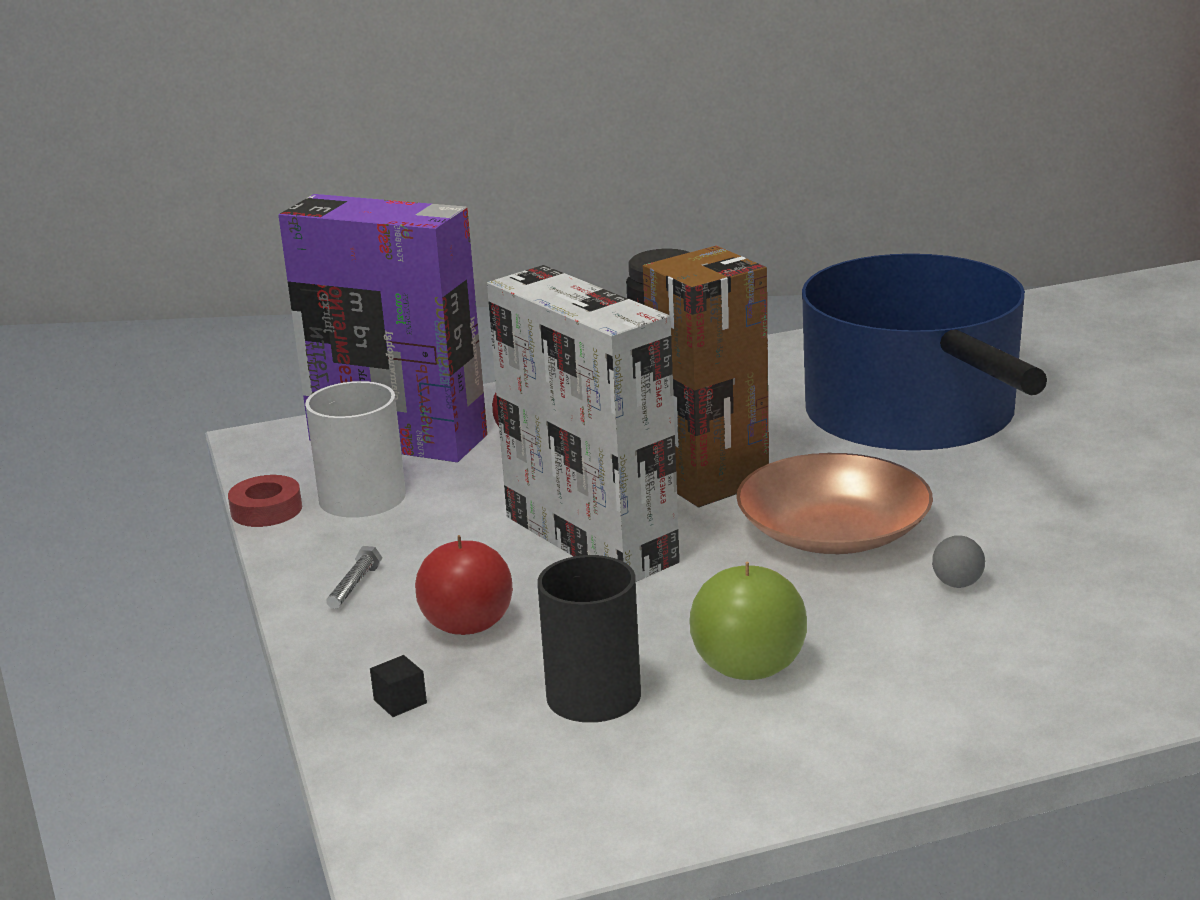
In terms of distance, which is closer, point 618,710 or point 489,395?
point 618,710

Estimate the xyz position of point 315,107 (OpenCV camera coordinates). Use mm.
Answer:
(-623, -750, 3816)

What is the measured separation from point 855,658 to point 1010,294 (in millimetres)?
503

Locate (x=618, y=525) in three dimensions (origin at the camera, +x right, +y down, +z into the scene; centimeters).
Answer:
(1.4, 5.8, 134.1)

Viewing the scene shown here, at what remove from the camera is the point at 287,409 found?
139.42 inches

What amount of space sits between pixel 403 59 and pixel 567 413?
101.57 inches

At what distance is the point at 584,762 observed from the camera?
3.798 feet

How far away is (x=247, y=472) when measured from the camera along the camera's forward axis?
5.191ft

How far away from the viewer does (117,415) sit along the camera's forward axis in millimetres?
3559

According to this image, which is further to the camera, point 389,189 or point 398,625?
point 389,189

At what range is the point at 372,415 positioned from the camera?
1458 mm

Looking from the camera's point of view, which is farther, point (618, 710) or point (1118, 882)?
point (1118, 882)

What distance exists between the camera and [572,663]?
1180 mm

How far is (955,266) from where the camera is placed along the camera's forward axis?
166.3 centimetres

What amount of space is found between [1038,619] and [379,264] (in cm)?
63.4

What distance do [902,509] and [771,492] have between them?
0.359ft

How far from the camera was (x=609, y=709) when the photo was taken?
3.925 ft

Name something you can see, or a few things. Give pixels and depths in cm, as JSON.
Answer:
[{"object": "bolt", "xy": [355, 574], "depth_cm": 137.5}]
